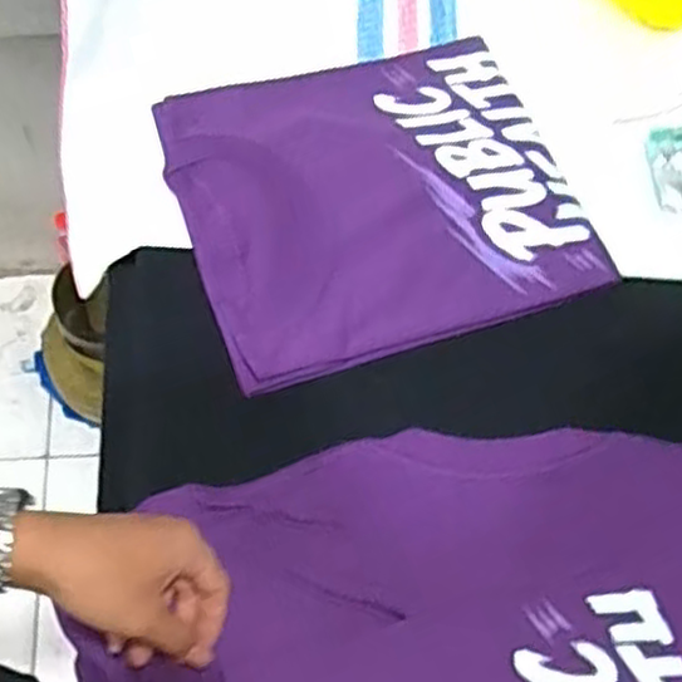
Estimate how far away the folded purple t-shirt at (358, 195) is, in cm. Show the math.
Endpoints: (196, 268), (555, 159)
True size ~ 31.5 cm
Size in the image = sqrt((555 - 196)**2 + (268 - 159)**2) = 375 px
Focal length ~ 860 px
Distance from the camera = focal length * true size / size in the image = 860 * 31.5 / 375 = 72.2 cm
